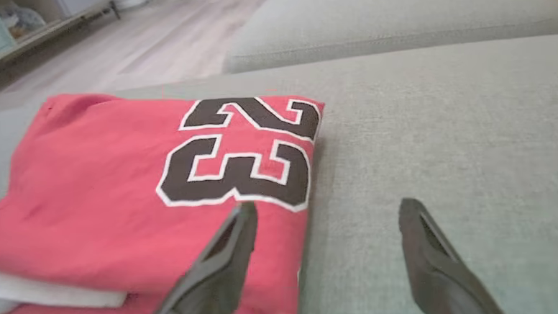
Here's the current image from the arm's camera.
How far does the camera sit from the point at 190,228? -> around 162 mm
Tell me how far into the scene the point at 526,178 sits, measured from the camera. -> around 167 mm
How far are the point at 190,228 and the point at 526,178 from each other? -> around 168 mm
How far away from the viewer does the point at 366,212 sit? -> around 177 mm
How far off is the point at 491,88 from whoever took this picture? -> around 243 mm
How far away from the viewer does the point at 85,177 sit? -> around 209 mm
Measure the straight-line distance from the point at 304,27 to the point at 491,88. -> around 375 mm
